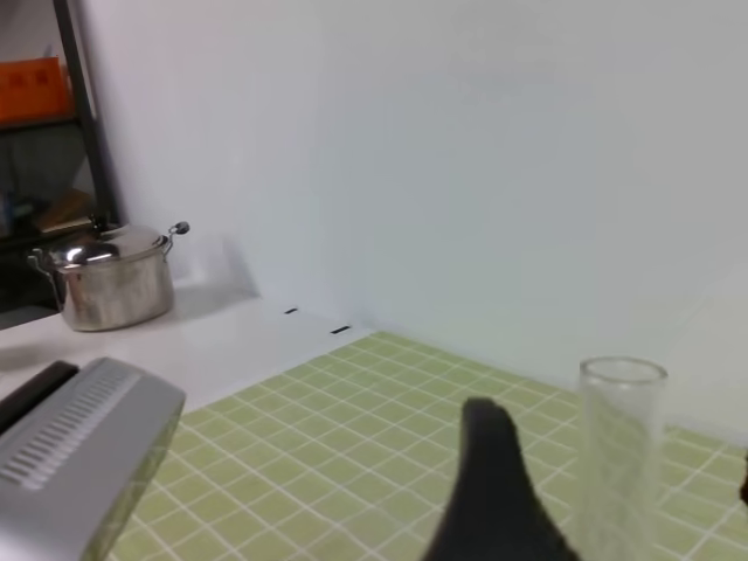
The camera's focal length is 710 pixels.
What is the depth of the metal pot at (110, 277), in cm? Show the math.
Actual size ≈ 18.2 cm
Opposite edges: (106, 232), (123, 326)
Size in pixels = √((123 - 106)² + (326 - 232)²) = 96 px
Distance from the camera = focal length · actual size / size in pixels = 710 · 18.2 / 96 = 134.6 cm
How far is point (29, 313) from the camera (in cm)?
182.7
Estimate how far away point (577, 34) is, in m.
0.713
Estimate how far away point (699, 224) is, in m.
0.673
